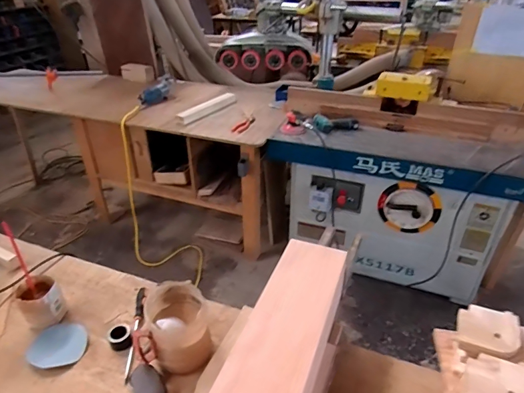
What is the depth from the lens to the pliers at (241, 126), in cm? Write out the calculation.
Opposite edges: (232, 132), (255, 118)
True size parallel to the image plane ≈ 12.9 cm
Apparent size = √((255 - 232)² + (132 - 118)²) = 27 px
Focal length ≈ 380 px
Distance = focal length × true size / apparent size = 380 × 12.9 / 27 = 181.6 cm
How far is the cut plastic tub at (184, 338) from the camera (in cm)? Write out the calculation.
Opposite edges: (178, 281), (178, 374)
True size parallel to the image plane ≈ 18.6 cm
Apparent size = 374 - 281 = 93 px
Distance = focal length × true size / apparent size = 380 × 18.6 / 93 = 76.0 cm
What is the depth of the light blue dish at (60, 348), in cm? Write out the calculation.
Opposite edges: (26, 352), (88, 340)
True size parallel to the image plane ≈ 13.3 cm
Apparent size = √((88 - 26)² + (352 - 340)²) = 63 px
Distance = focal length × true size / apparent size = 380 × 13.3 / 63 = 80.2 cm
